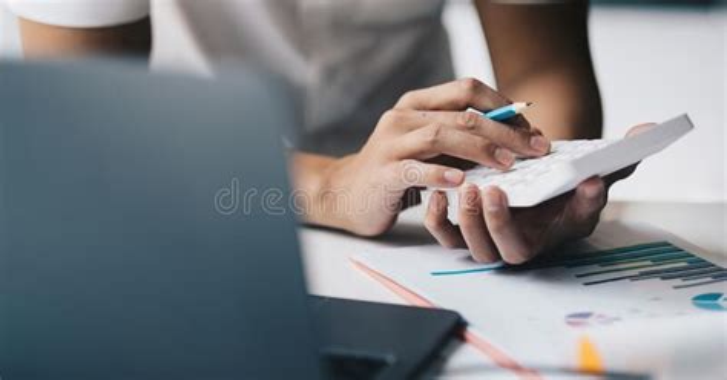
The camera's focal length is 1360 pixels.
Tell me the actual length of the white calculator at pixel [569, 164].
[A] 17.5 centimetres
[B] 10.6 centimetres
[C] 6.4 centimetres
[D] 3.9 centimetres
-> A
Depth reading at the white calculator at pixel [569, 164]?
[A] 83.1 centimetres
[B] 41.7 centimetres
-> A
